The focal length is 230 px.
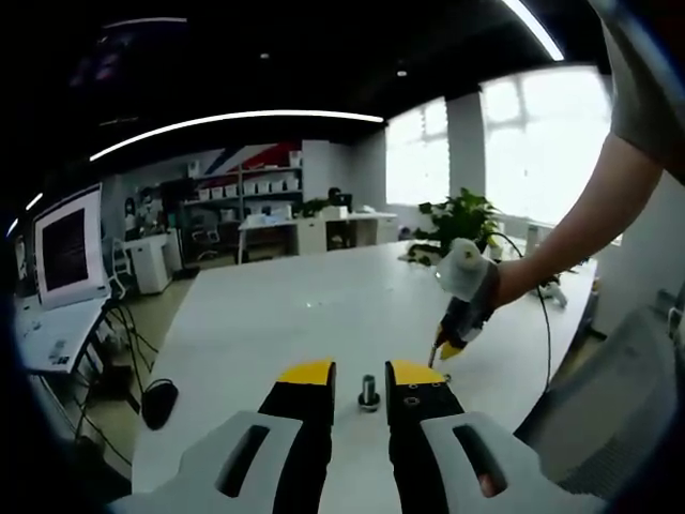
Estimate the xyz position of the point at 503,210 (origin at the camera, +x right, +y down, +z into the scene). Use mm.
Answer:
(1772, -620, 2288)

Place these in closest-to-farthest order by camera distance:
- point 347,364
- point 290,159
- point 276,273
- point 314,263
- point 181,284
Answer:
1. point 347,364
2. point 276,273
3. point 314,263
4. point 181,284
5. point 290,159

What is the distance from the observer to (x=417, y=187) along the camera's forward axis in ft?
12.25

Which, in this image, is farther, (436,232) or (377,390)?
(436,232)

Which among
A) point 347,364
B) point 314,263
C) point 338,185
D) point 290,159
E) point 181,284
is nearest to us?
point 347,364

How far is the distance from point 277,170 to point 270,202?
842 mm

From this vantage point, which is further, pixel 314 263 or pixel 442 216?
pixel 314 263

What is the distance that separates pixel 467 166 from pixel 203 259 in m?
5.10

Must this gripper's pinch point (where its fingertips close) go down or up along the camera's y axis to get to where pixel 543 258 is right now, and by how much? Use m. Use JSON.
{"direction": "up", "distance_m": 0.054}

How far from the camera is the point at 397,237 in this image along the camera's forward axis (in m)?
3.57

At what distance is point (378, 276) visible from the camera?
2.965ft

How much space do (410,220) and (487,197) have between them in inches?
67.93

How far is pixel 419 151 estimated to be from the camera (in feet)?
11.62

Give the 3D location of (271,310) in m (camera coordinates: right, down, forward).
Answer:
(-0.260, 0.146, 0.636)

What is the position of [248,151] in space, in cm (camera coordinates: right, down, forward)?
(-276.6, -279.5, 479.1)

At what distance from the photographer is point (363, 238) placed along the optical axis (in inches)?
146.64

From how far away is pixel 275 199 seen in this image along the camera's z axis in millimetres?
5211

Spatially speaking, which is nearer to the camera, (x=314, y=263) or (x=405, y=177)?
(x=314, y=263)

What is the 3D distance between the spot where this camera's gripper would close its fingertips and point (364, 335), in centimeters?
41.2

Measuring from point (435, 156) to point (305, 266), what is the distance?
3140 mm

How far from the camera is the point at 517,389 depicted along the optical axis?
0.29 metres

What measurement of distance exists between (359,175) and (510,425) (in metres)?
5.89

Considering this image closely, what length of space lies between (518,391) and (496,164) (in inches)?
110.76

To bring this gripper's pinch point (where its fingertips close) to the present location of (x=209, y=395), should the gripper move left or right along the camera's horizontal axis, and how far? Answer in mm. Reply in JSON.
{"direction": "left", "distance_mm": 270}

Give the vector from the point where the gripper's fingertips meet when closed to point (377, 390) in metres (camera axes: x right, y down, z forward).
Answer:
(0.037, 0.173, 0.222)

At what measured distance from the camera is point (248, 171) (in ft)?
15.75

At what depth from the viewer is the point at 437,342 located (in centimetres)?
37.0
